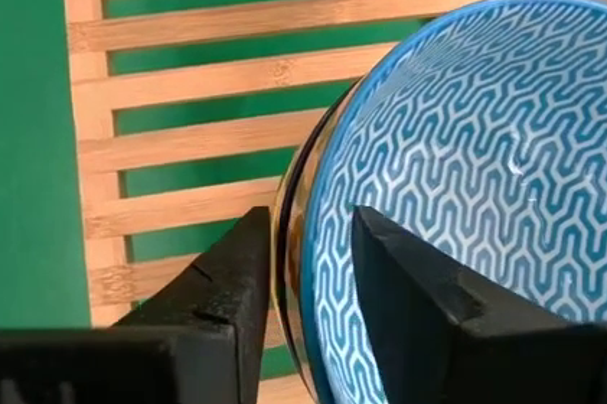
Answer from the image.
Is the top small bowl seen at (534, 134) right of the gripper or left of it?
right

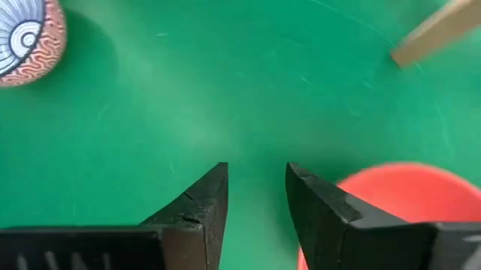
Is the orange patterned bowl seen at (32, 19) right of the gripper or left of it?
left

